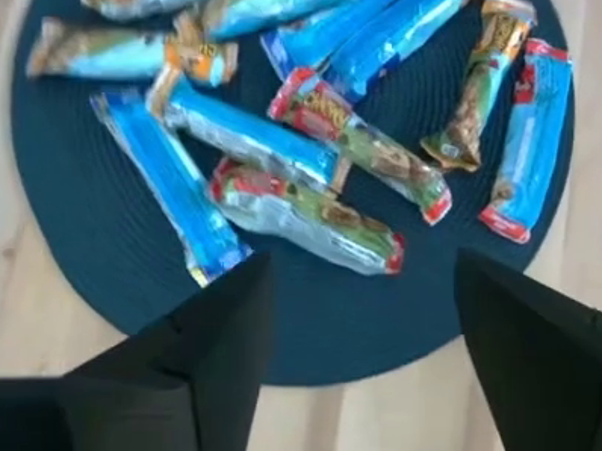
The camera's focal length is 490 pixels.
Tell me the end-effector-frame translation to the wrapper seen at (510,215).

10.5 centimetres to the right, 6.9 centimetres down, 19.0 centimetres forward

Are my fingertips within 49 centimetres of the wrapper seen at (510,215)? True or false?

true

